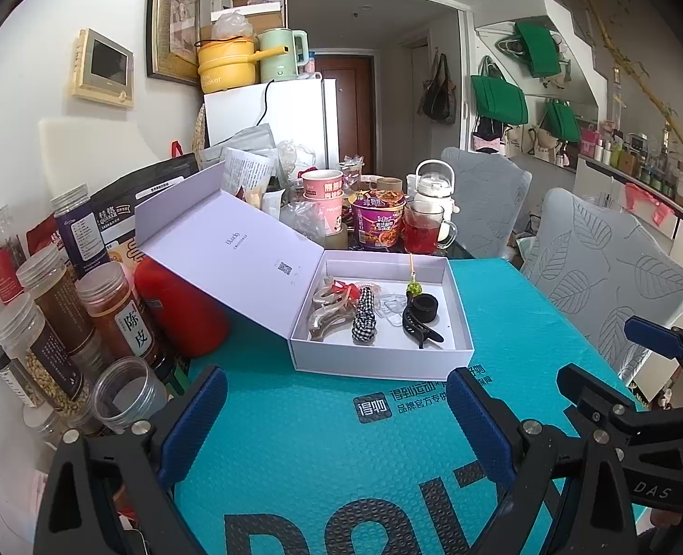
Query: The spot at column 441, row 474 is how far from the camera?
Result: It's roughly 0.223m from the lens.
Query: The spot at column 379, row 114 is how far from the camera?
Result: It's roughly 3.388m from the lens.
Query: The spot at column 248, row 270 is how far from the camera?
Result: It's roughly 0.358m from the lens.
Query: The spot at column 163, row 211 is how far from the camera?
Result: It's roughly 0.307m from the lens.
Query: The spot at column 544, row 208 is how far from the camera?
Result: It's roughly 0.537m from the lens.
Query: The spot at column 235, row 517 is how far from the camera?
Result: It's roughly 0.184m from the lens.
